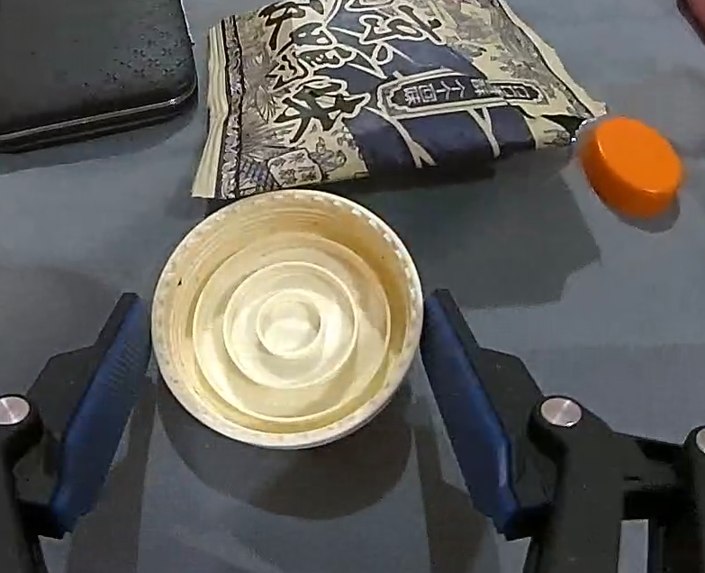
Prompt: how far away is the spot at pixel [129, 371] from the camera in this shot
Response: about 3.9 in

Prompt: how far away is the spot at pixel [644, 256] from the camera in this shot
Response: about 6.7 in

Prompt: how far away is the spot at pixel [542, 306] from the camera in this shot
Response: about 6.2 in

